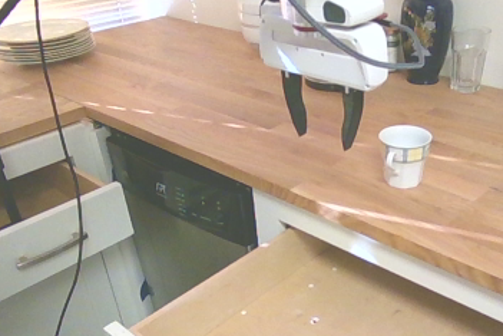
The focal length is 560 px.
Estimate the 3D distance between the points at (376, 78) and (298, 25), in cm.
12.0
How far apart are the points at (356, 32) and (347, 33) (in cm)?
1.2
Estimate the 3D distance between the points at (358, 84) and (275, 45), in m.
0.14
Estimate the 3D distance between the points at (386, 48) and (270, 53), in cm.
17.8
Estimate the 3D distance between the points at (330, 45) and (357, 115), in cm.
10.1
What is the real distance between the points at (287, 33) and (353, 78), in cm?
11.9
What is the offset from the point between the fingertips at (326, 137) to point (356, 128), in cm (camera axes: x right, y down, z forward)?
4.1, -0.6, -3.9
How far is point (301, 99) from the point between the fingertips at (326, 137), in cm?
6.3
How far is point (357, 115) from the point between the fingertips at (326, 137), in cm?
7.0
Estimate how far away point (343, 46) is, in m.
0.69
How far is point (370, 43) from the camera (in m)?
0.66
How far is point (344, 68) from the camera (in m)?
0.69
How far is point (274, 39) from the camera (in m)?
0.76
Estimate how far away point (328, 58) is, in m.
0.70
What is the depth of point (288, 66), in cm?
76.0
